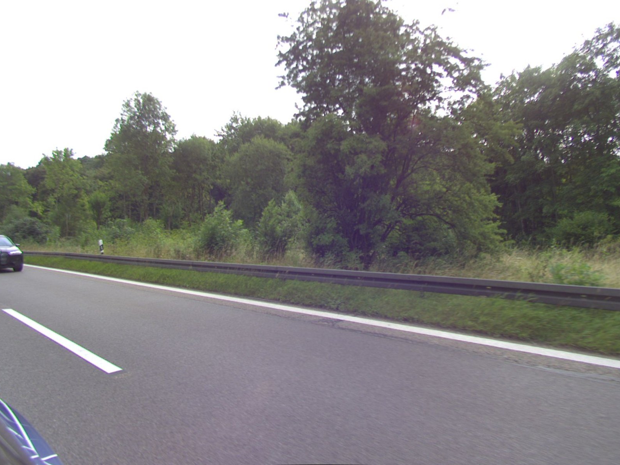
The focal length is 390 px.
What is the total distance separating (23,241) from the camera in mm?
33607

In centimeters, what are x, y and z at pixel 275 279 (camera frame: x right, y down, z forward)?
(-84, 114, 971)

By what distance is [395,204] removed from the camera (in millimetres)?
11401

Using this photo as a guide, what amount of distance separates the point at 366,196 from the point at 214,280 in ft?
17.5

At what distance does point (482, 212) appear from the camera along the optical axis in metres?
11.4

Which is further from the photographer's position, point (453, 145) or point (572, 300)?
point (453, 145)

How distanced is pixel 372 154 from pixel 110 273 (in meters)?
11.6

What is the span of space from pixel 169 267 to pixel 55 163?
66291 mm

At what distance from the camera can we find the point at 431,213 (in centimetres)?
1463

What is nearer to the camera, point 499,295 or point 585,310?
point 585,310

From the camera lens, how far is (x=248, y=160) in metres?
35.5

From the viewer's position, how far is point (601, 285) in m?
5.72

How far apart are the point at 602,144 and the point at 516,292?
32.8 metres

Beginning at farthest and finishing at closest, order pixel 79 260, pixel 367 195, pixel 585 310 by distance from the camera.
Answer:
1. pixel 79 260
2. pixel 367 195
3. pixel 585 310

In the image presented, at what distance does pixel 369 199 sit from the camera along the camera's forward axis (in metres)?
11.6

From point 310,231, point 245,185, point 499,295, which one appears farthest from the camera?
point 245,185

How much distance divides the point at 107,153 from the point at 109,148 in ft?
30.3

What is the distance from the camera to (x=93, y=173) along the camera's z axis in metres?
69.5

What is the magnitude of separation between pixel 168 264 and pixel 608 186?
3554 centimetres

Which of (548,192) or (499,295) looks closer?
(499,295)

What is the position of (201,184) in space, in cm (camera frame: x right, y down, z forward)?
(-1700, -732, 6163)

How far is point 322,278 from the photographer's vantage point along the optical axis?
872cm

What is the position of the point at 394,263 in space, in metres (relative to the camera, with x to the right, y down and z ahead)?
(2.53, 0.89, 11.38)
